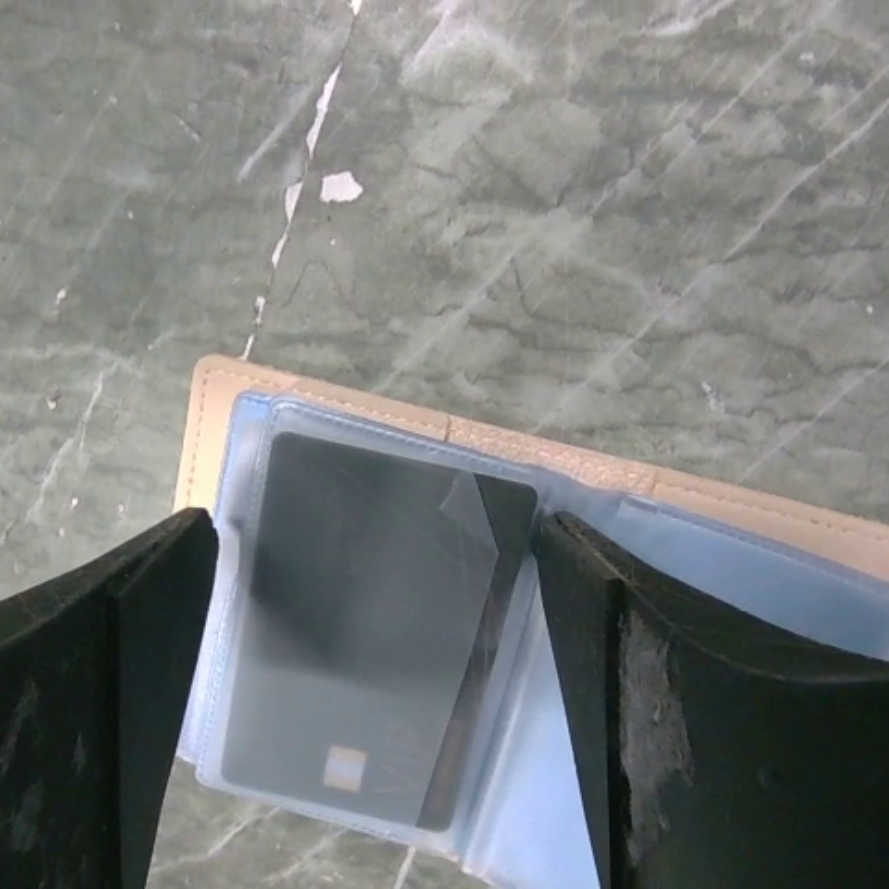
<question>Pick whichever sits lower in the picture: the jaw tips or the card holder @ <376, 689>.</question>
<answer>the card holder @ <376, 689></answer>
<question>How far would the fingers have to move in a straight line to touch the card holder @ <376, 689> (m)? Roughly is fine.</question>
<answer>0.04</answer>
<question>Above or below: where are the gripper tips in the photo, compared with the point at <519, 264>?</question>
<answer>below</answer>
